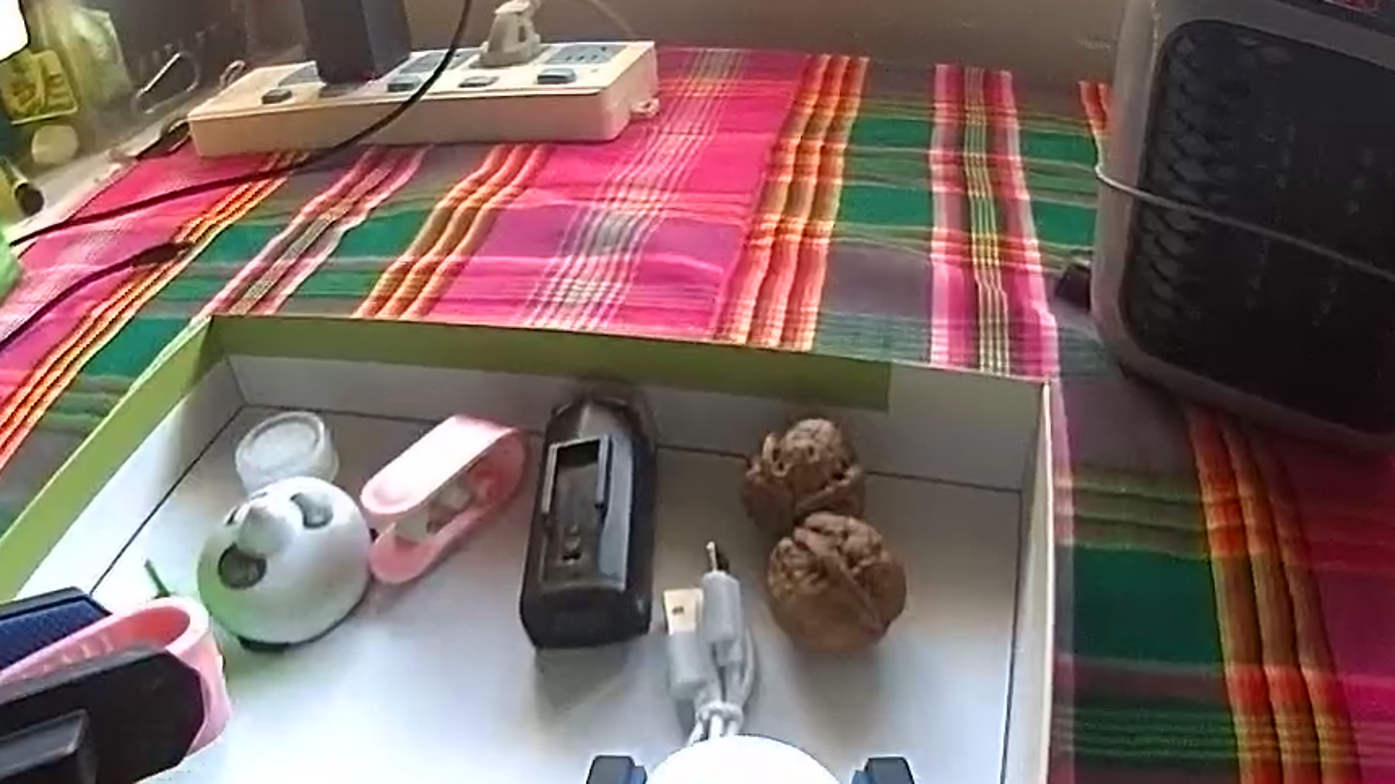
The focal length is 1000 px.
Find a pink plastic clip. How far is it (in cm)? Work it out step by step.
Pixel: (470, 463)
Endpoints: (372, 548), (511, 428)
Apparent size = sqrt((511 - 372)**2 + (548 - 428)**2) = 184 px
Real size ~ 4.5 cm
Distance from the camera = focal length * real size / apparent size = 1000 * 4.5 / 184 = 24.5 cm
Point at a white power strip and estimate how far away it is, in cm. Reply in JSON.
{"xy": [578, 88], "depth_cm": 40.9}
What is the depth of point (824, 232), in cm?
34.4
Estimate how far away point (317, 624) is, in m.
0.218
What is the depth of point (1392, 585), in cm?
21.9
